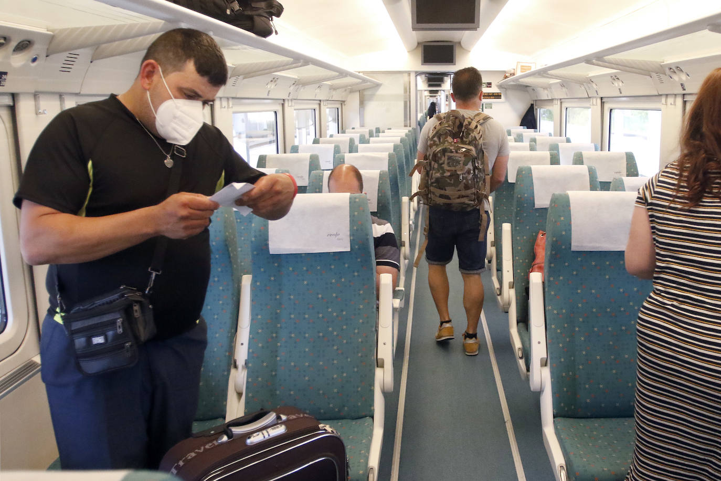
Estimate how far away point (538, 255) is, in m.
3.363
